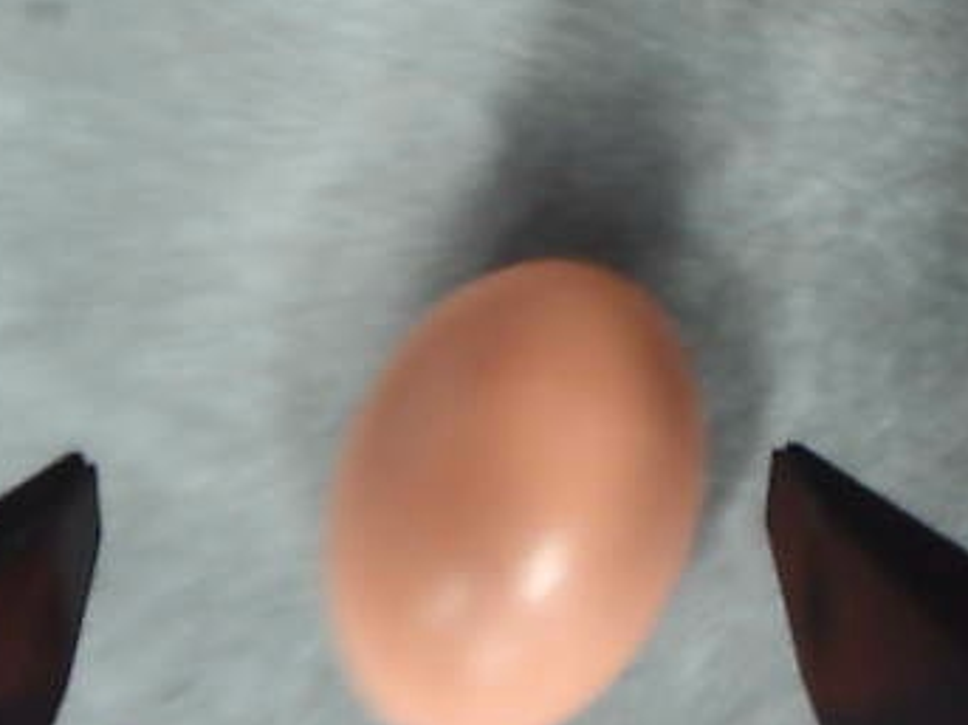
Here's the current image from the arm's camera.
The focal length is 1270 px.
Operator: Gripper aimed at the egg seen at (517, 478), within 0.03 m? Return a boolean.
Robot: True
